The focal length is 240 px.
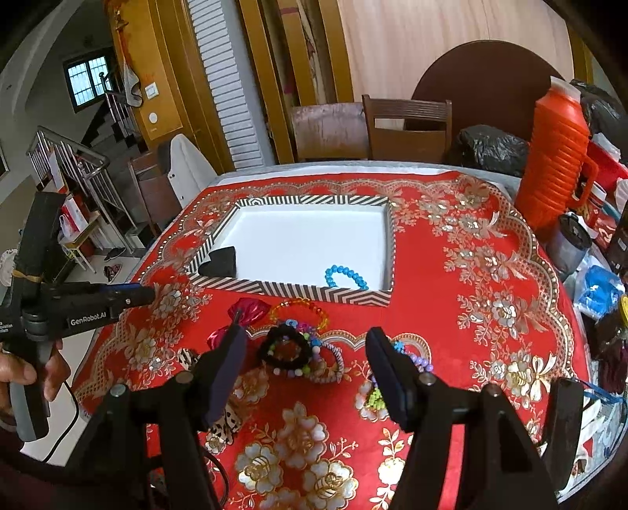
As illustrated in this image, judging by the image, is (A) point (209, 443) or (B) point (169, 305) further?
(B) point (169, 305)

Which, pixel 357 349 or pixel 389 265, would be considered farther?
pixel 389 265

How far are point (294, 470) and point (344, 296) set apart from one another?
222 millimetres

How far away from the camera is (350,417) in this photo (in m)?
0.22

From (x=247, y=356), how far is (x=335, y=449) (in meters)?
0.16

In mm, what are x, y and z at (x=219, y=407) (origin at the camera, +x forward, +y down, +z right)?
(76, 52, -31)

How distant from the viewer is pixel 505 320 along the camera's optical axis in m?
0.25

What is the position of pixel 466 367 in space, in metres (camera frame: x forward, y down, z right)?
(0.224, 0.120, 0.198)

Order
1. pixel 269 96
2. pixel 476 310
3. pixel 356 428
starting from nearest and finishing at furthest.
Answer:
pixel 356 428 → pixel 476 310 → pixel 269 96

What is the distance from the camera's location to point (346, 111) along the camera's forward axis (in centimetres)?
88.2

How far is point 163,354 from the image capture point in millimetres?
309

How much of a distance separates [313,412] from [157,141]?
151.1 cm

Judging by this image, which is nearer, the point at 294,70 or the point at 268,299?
the point at 268,299

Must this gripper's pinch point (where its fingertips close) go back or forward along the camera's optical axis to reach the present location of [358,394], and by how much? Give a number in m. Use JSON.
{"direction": "forward", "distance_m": 0.107}

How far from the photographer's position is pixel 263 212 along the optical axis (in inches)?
20.60

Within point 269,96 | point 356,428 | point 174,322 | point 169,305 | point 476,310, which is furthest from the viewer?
point 269,96

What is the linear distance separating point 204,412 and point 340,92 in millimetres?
1167

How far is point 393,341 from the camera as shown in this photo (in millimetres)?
272

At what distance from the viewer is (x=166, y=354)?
1.010 ft

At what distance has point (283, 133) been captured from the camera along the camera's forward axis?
107.2 centimetres

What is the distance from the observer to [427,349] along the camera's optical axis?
0.836ft

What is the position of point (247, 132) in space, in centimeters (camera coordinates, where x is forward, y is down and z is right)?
(110.1, -71.6, -29.7)

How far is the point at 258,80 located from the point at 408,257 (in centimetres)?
127.1

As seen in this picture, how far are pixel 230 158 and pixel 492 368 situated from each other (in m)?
1.43

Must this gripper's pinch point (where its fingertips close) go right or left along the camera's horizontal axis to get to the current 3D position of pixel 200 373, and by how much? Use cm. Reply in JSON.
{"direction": "left", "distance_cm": 4.1}

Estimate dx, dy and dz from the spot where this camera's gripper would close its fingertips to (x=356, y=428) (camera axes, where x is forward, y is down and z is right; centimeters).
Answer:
(8.0, 13.4, 5.6)

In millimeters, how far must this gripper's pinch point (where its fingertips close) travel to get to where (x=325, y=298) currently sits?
197
